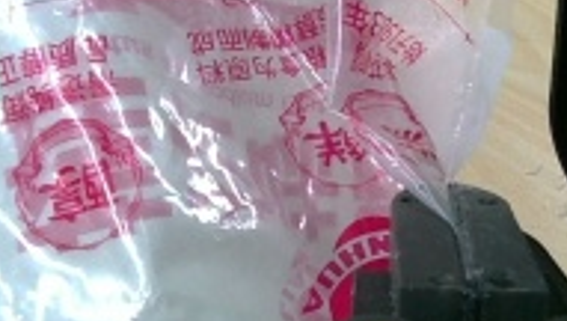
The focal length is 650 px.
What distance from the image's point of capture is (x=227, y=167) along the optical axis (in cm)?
13.8

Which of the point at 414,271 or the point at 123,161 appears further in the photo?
the point at 123,161

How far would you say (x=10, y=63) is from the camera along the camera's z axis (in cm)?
13.6

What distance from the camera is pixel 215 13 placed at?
0.149 m

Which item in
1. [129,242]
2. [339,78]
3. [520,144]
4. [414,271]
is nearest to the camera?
[414,271]

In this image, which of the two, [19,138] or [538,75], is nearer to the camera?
[19,138]

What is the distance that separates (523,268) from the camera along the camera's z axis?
0.083 metres

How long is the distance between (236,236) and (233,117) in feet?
0.086

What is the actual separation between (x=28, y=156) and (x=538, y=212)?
7.12 inches

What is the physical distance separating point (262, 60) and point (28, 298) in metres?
0.067

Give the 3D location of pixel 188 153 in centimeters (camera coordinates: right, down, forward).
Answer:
(-1.9, -0.1, 13.7)

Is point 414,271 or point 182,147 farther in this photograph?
point 182,147

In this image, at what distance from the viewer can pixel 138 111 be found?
0.137 m

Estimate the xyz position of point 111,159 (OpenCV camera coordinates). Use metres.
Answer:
(-0.033, 0.000, 0.132)

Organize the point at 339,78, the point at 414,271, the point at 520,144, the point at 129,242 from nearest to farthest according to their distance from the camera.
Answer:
the point at 414,271 < the point at 129,242 < the point at 339,78 < the point at 520,144

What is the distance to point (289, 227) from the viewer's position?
136 mm

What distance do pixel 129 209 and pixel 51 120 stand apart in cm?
2.3

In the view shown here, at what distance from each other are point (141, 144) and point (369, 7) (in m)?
0.061

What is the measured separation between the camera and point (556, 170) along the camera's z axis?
244 millimetres

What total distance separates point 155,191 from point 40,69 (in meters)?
0.033

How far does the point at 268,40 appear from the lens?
0.148m

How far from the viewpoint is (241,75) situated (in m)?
0.145

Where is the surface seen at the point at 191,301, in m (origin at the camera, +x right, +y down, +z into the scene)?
(-0.017, 0.027, 0.125)
